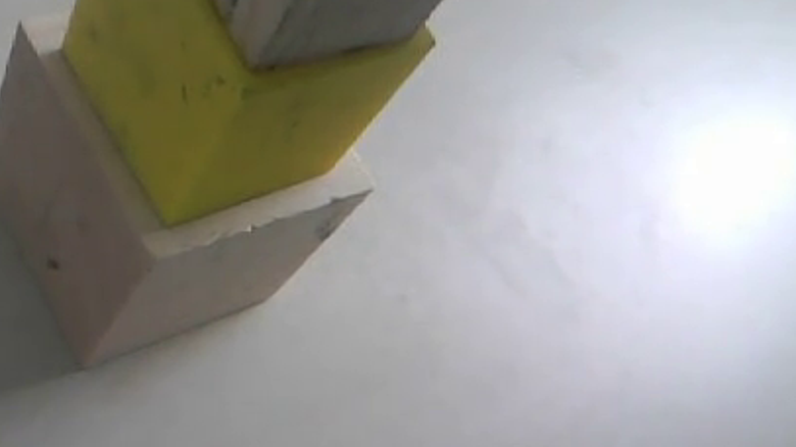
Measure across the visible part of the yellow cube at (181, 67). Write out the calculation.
True size ≈ 8.1 cm
Endpoints: (73, 14), (347, 149)
Size in the image = √((347 - 73)² + (149 - 14)²) = 305 px
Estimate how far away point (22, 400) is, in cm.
30.1
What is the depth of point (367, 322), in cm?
37.3
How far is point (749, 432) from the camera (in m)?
0.44
